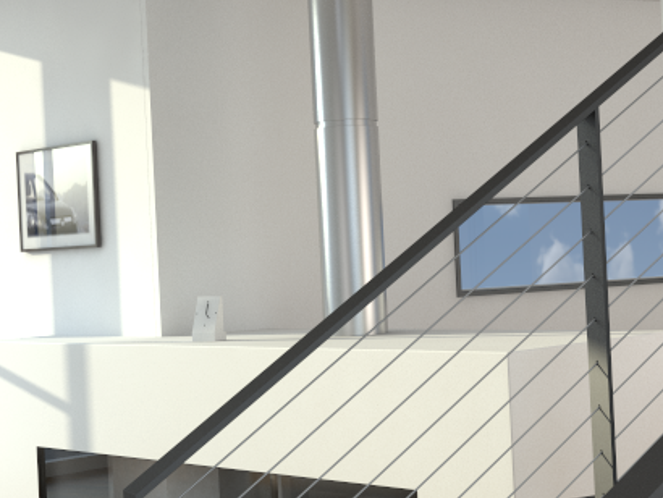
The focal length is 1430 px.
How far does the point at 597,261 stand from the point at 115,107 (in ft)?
12.1

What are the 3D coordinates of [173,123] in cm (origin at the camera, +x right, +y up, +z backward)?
(-59, 47, -543)

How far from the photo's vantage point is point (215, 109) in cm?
551

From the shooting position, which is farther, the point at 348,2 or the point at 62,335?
the point at 62,335

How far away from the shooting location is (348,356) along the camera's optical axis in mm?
4172

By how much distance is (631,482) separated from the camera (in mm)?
1124

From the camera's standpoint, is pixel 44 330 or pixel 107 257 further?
pixel 44 330

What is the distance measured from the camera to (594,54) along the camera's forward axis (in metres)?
6.28

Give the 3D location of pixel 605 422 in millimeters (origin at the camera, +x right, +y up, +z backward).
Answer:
(414, -263, -2144)

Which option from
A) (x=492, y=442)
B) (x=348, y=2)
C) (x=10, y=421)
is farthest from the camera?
(x=10, y=421)

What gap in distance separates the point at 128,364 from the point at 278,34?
4.81 ft

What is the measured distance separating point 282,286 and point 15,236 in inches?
50.1

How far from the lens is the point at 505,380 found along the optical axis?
3.72 metres

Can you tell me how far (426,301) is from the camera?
5881mm

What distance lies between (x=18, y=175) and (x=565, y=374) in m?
3.00

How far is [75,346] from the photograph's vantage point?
5.25 meters

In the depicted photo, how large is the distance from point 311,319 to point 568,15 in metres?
1.80

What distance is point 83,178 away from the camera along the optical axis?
571 centimetres

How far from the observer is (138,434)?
498 cm

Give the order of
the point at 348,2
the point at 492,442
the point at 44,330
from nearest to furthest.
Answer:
the point at 492,442 < the point at 348,2 < the point at 44,330

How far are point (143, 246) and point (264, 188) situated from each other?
0.52 m

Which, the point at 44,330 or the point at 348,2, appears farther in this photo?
the point at 44,330

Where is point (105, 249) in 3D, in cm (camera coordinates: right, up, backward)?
(-87, 0, -565)
